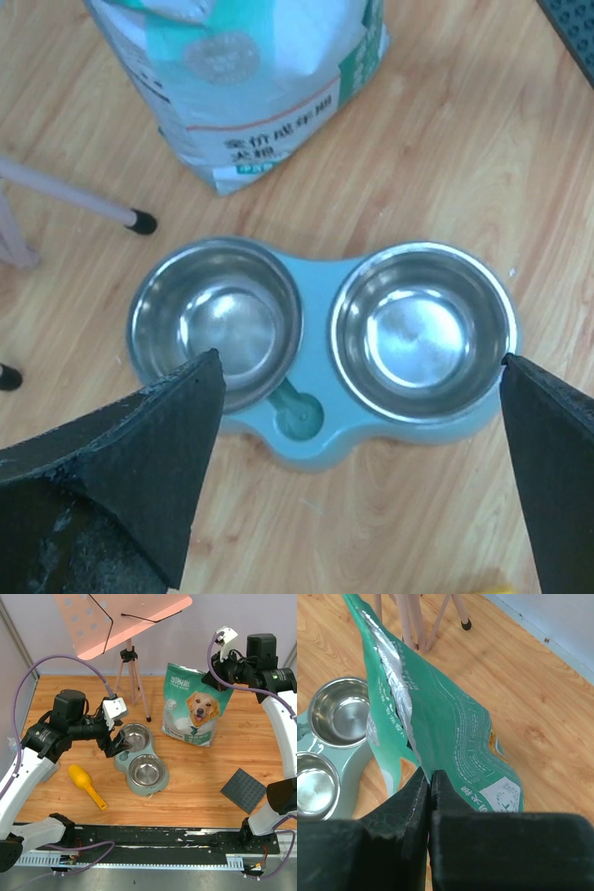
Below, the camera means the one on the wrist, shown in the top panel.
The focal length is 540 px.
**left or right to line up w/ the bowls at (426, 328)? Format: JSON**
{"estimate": "right"}

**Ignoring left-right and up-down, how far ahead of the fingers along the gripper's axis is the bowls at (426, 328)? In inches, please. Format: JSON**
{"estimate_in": 6.7}

